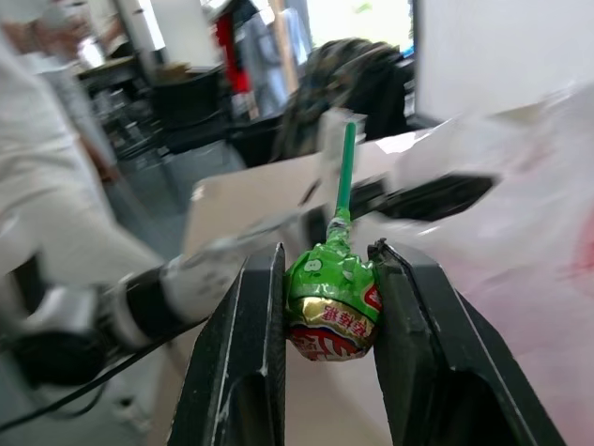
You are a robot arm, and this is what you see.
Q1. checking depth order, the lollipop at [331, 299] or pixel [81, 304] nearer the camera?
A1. The lollipop at [331, 299] is in front.

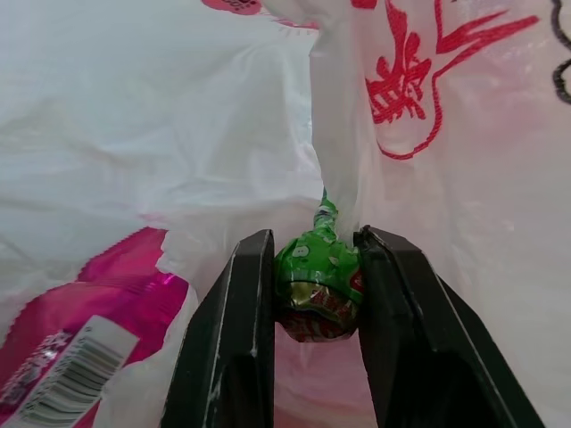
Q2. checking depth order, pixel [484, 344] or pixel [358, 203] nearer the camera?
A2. Pixel [484, 344] is in front.

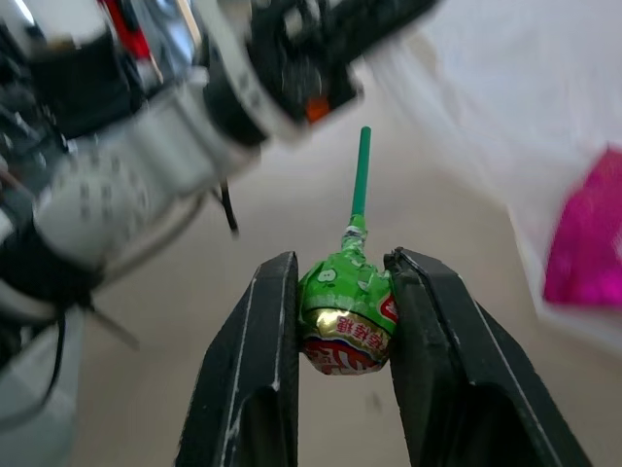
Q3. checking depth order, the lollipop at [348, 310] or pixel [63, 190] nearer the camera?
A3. The lollipop at [348, 310] is in front.

